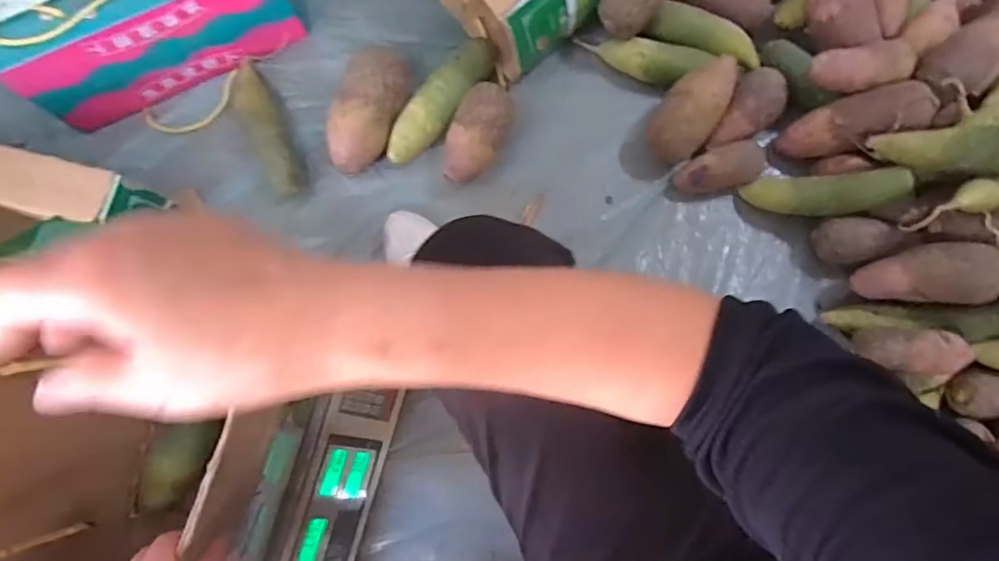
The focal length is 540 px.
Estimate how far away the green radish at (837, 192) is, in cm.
74.0
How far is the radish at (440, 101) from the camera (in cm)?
75.8
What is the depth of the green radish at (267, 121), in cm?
73.8
